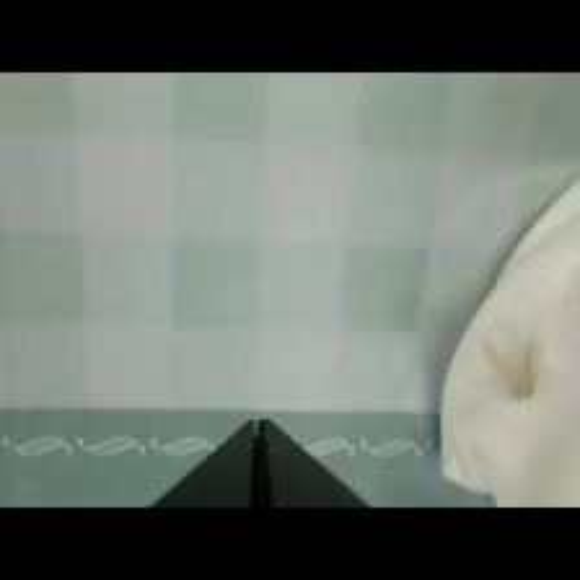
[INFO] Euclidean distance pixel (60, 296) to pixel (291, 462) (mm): 164
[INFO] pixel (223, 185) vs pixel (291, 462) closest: pixel (291, 462)
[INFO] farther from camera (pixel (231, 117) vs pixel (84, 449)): pixel (84, 449)
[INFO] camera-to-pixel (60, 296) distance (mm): 278
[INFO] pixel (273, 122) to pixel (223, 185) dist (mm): 35
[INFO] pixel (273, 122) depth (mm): 264
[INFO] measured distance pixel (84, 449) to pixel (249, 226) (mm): 141
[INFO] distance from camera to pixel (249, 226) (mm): 277
